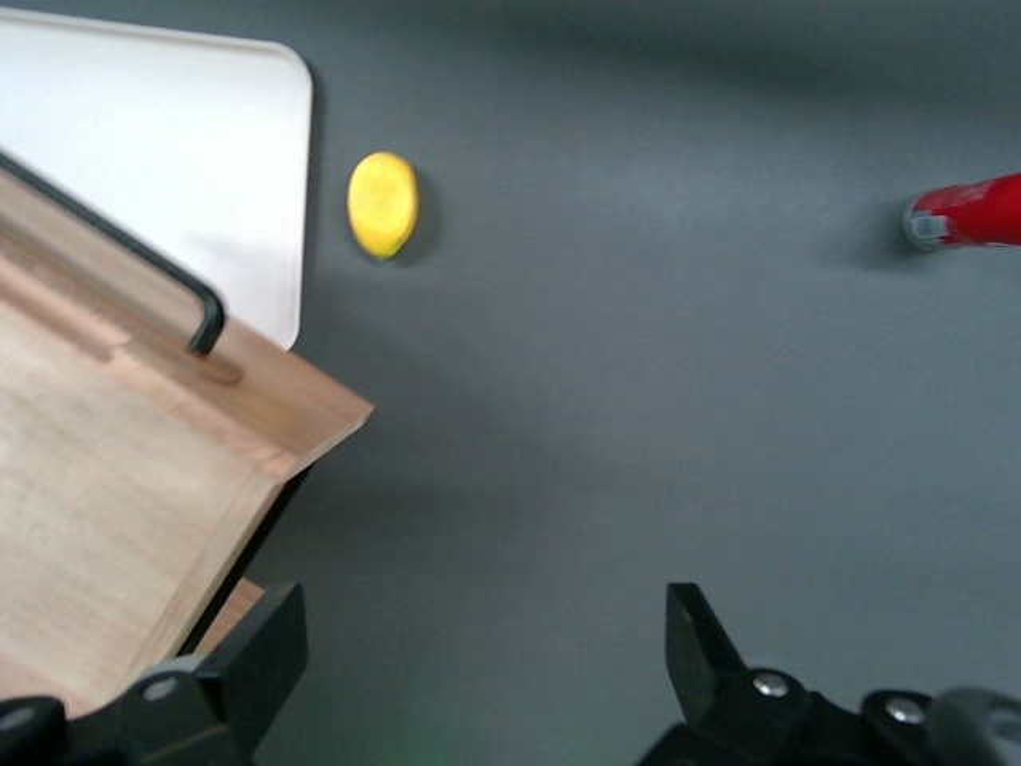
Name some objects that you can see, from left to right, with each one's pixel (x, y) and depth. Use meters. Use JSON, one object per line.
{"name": "wooden box", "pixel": [136, 465], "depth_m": 0.314}
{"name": "white tray", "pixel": [197, 146], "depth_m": 0.531}
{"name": "yellow lemon", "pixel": [382, 189], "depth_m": 0.503}
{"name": "red can", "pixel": [988, 213], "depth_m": 0.442}

